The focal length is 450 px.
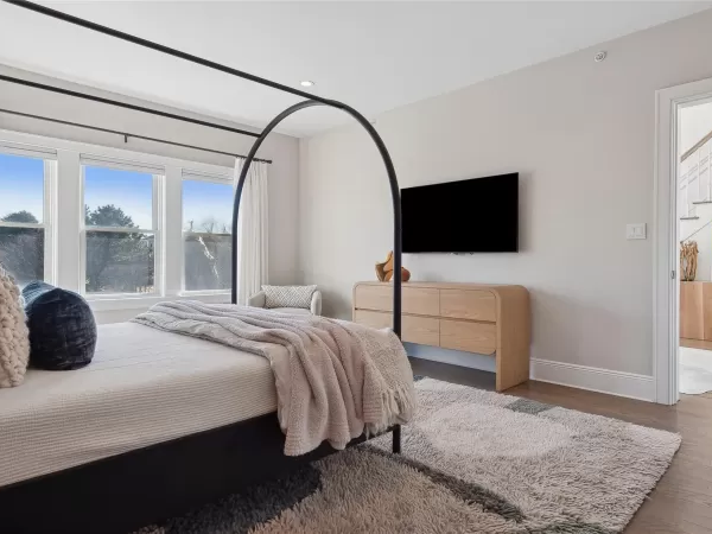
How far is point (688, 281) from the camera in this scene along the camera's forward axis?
514 centimetres

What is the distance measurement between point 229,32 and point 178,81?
41.8 inches

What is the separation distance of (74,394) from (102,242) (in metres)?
3.56

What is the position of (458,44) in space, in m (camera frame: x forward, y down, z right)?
(3.20, -1.62, 0.75)

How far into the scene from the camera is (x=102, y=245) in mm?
4349

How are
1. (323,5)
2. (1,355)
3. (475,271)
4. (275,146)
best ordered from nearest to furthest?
1. (1,355)
2. (323,5)
3. (475,271)
4. (275,146)

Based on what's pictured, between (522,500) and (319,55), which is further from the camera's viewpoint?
(319,55)

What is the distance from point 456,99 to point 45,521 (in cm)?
397

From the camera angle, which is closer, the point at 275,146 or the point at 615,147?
the point at 615,147

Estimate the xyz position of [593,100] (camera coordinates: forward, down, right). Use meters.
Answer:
(3.16, -1.22, 1.74)

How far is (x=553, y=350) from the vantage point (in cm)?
338

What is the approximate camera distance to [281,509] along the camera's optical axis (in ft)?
5.41

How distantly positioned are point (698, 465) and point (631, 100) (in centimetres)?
233

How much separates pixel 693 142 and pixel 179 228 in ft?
21.1

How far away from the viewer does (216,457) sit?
1.47 meters

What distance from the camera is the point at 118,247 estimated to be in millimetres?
4449

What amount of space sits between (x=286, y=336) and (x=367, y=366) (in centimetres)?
33

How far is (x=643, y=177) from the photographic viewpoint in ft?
9.53

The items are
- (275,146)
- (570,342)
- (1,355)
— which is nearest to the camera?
(1,355)

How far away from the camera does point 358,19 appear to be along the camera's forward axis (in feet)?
9.57

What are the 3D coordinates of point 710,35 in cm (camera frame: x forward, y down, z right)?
(264, -144, 220)

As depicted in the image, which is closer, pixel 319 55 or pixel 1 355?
pixel 1 355

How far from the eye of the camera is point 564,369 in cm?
331
